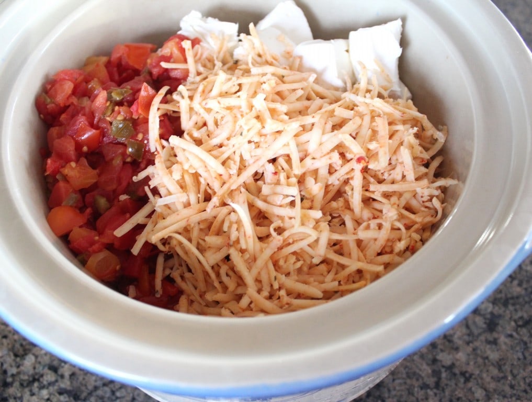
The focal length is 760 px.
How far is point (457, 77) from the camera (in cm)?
32.0
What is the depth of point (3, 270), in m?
0.26
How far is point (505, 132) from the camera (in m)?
0.29
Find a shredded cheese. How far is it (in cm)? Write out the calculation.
Position in the image: (282, 185)
Edges: (149, 190), (452, 180)
Size in the image = sqrt((452 - 149)^2 + (190 - 180)^2) = 303 px
Real size ≈ 12.5 cm
Distance from the camera = focal length * real size / size in the image = 760 * 12.5 / 303 = 31.4 cm
